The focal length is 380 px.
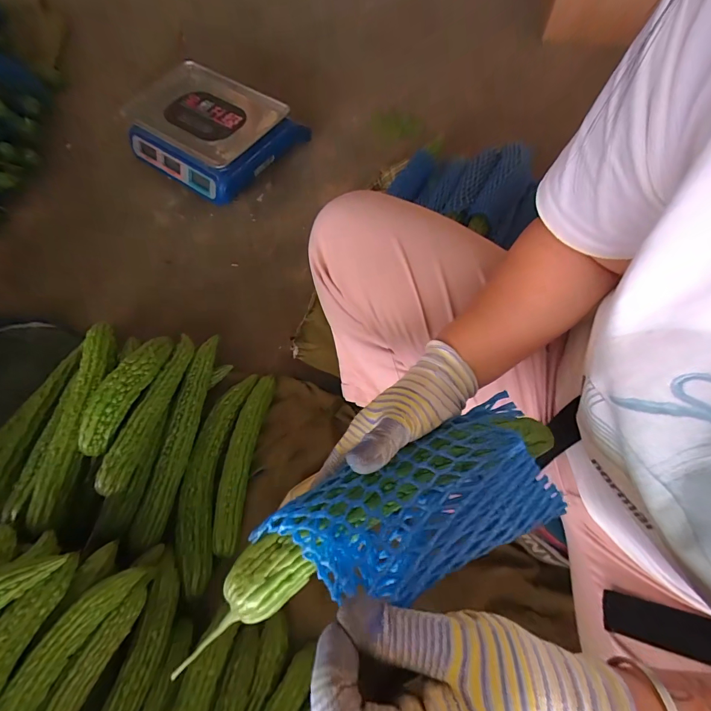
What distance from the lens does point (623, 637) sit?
1.037ft

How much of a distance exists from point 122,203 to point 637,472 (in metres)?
1.002

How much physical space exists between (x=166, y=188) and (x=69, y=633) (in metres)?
0.810

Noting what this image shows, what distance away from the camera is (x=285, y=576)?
253 mm

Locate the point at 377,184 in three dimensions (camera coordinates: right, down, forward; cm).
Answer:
(5.1, -39.3, 87.6)

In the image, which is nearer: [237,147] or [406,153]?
[237,147]

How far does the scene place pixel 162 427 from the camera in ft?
1.992

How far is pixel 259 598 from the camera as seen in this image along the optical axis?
25.0 cm

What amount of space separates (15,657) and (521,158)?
3.213 feet

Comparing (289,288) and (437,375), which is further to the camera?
(289,288)

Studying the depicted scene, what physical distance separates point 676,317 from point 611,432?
91 mm

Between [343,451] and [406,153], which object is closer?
[343,451]

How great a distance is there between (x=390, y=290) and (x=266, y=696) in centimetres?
54.1

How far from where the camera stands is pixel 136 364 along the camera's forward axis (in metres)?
0.552

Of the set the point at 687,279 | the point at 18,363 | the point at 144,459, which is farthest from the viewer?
the point at 18,363

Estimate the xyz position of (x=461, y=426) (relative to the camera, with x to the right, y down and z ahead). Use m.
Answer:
(0.081, 0.055, 0.291)

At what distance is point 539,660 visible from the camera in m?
0.177

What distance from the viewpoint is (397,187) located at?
816 mm

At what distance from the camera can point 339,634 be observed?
172 mm

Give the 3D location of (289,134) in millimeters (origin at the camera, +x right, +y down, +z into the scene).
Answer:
(-145, -486, 837)

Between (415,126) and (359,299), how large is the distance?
2.356 feet

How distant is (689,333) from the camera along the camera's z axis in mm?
190

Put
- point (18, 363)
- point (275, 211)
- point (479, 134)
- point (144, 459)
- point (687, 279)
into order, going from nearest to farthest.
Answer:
point (687, 279), point (144, 459), point (18, 363), point (275, 211), point (479, 134)
